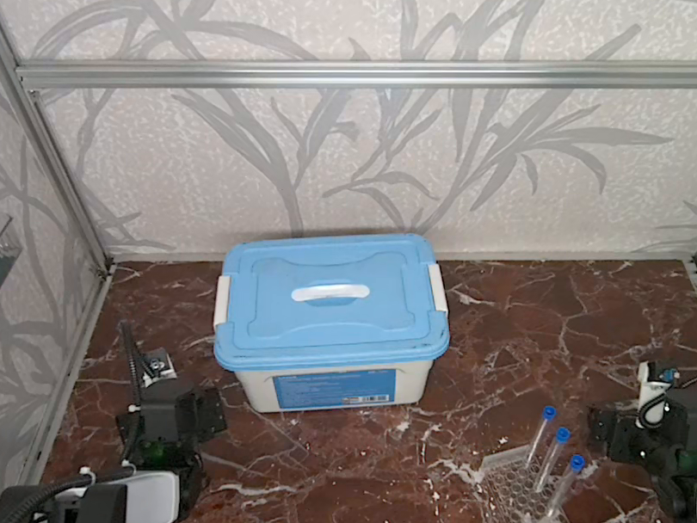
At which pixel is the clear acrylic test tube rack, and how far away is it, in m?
(537, 519), 0.900 m
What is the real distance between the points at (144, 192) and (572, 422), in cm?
85.1
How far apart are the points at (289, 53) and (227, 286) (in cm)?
36.6
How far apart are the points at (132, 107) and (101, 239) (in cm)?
30.6
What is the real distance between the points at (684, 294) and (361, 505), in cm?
73.3
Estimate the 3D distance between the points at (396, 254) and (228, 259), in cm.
26.2
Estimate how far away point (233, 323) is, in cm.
91.2
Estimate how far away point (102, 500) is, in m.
0.488
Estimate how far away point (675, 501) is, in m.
0.694
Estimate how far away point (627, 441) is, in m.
0.855
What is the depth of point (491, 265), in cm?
123.3
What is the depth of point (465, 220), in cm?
122.0
